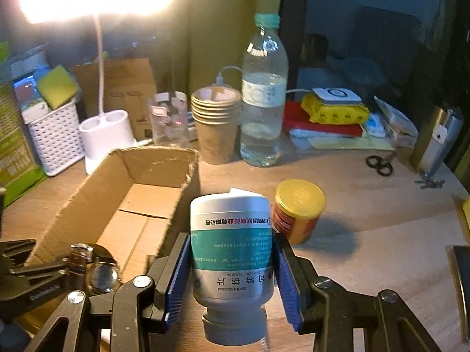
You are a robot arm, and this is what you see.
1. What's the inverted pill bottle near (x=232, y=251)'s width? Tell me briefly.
Looks like 38 millimeters.
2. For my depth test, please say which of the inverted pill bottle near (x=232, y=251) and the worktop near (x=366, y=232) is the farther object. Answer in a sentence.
The worktop is further.
